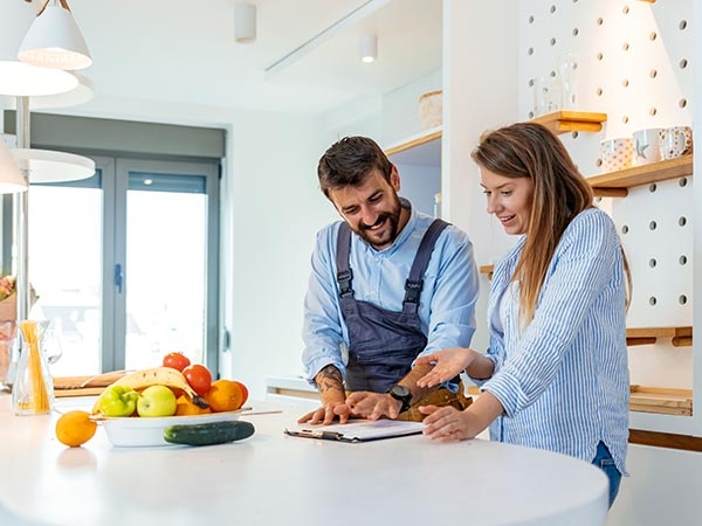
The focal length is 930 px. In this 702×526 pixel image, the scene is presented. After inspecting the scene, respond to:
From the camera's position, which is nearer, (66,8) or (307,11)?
(66,8)

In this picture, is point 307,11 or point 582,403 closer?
point 582,403

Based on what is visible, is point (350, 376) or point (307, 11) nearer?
point (350, 376)

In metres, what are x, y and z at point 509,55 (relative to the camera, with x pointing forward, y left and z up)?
(3.56, -0.61, 0.80)

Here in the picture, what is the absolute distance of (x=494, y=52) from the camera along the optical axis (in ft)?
11.6

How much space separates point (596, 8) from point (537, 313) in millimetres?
1855

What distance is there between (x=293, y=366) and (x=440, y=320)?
464 cm

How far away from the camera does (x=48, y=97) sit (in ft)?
11.9

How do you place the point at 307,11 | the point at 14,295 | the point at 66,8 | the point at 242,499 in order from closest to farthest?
1. the point at 242,499
2. the point at 66,8
3. the point at 14,295
4. the point at 307,11

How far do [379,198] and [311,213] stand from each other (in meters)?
4.71

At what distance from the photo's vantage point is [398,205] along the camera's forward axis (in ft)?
7.75

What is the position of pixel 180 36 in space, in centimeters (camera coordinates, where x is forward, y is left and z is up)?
(499, 92, 122)

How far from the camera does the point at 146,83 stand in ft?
20.0

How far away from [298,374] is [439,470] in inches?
213

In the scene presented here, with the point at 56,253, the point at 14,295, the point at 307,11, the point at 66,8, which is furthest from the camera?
the point at 56,253

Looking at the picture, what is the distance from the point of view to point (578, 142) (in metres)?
3.26

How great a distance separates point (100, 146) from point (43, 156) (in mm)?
3651

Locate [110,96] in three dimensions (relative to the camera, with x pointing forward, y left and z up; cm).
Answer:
(646, 168, 117)

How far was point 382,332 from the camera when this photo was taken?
2.35 metres

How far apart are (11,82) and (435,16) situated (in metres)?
2.34

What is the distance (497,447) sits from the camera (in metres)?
1.51

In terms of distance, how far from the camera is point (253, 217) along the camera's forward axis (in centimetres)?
677

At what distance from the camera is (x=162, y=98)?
657cm
